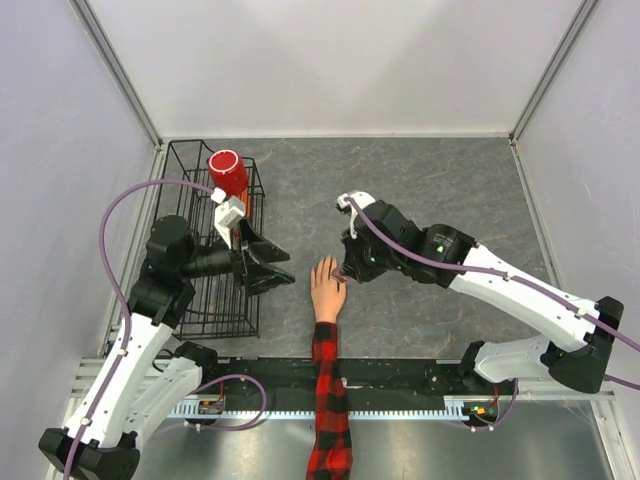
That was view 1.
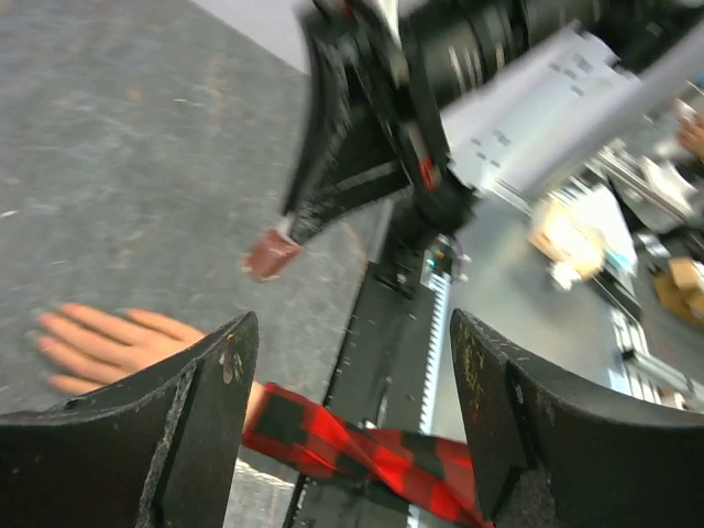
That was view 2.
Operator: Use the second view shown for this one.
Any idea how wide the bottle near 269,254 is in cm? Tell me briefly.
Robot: Maybe 2.2 centimeters.
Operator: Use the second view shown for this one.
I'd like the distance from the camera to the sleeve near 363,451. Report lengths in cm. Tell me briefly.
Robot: I'd say 39.5 centimeters.
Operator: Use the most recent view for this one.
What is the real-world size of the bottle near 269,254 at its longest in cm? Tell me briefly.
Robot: Around 3.3 centimeters, longest side.
